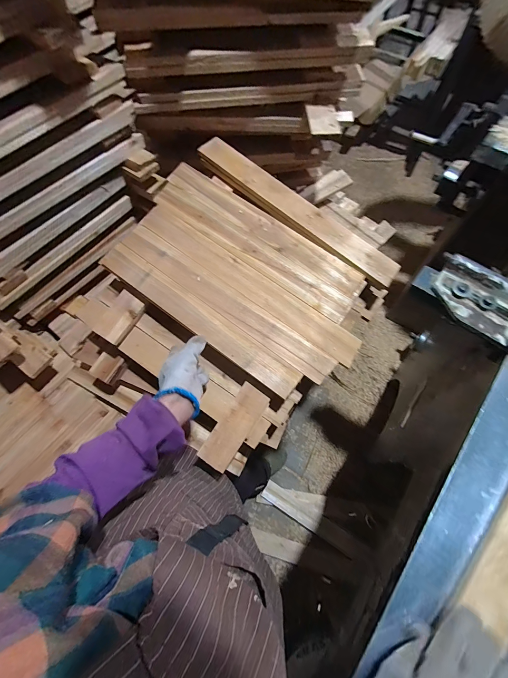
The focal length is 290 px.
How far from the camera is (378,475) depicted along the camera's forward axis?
100.9 centimetres

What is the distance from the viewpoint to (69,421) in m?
0.71

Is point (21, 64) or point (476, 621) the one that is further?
point (21, 64)

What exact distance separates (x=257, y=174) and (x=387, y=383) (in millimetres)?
965

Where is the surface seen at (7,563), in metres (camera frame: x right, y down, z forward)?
(-0.142, 0.129, 0.169)

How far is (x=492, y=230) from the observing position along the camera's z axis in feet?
2.46

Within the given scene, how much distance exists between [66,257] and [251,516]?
3.405 feet

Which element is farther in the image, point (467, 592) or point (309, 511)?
point (309, 511)

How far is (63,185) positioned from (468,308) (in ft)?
2.70

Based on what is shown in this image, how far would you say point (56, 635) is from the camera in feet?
0.52

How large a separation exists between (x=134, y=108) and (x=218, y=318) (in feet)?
1.60

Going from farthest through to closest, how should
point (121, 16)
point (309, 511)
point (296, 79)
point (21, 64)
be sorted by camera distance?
point (309, 511), point (296, 79), point (121, 16), point (21, 64)

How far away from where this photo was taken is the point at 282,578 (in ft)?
3.32

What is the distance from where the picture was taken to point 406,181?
5.761ft

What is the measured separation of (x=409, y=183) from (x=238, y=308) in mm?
1728

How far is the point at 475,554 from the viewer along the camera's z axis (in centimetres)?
36.5

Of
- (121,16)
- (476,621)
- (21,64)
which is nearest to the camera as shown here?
(476,621)

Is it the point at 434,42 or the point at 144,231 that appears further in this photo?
the point at 434,42

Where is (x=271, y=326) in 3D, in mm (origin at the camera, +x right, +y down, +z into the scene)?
(35, -26, 582)

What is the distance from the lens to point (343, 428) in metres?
1.22

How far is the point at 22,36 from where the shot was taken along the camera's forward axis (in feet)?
1.44

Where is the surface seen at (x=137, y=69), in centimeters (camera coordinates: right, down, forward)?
(-22.6, -52.5, 57.2)

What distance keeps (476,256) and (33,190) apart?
1.07 meters
